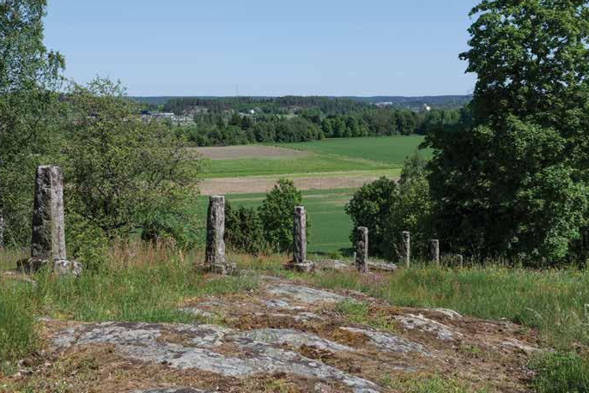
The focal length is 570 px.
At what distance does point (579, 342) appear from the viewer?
8.51m

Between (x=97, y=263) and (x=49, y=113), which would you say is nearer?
(x=97, y=263)

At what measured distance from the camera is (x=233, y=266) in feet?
41.0

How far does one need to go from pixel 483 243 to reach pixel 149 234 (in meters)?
16.6

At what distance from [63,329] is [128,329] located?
75cm

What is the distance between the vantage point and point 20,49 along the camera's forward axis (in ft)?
80.7

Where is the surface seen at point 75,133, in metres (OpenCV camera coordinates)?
(-10.49, -3.03, 27.58)

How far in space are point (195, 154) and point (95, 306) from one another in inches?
915

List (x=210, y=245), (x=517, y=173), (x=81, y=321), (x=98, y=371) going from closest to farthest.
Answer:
(x=98, y=371), (x=81, y=321), (x=210, y=245), (x=517, y=173)

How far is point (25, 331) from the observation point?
605 centimetres

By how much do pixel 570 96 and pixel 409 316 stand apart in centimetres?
1901

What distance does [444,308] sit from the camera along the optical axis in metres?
10.8

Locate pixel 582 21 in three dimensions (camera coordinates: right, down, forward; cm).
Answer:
(1272, -771, 2431)

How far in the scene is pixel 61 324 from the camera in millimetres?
6889

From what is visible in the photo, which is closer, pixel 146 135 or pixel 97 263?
pixel 97 263

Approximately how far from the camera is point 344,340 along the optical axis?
744cm

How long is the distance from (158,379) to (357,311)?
173 inches

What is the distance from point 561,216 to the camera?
23117 mm

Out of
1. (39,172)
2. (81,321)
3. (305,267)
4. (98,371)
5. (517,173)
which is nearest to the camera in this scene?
(98,371)

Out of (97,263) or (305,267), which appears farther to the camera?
(305,267)

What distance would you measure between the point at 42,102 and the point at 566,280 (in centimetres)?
2218

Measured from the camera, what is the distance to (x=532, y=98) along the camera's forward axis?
2410cm

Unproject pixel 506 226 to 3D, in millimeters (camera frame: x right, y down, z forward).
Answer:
(9309, 1343, 24510)
